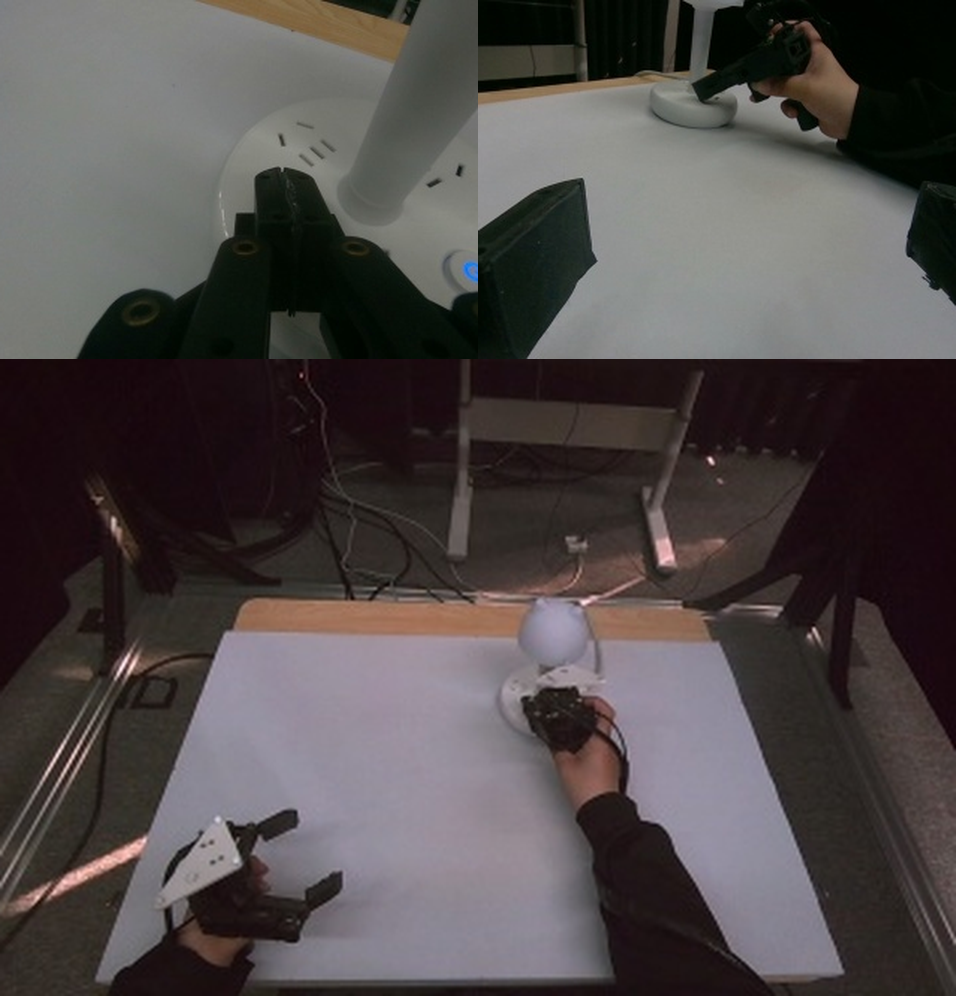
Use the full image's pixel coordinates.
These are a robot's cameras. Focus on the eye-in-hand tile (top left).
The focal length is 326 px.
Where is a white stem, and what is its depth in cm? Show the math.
Location: (426, 105)
Endpoints: (396, 60), (469, 117)
Span in pixels = sqrt((469 - 396)^2 + (117 - 60)^2) = 93 px
Physical span: about 2.2 cm
Distance = focal length * physical span / span in pixels = 326 * 2.2 / 93 = 7.7 cm
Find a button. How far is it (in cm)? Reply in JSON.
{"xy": [473, 271], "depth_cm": 10.6}
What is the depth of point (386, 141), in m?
0.093
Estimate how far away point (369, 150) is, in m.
0.101
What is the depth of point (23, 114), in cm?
18.5
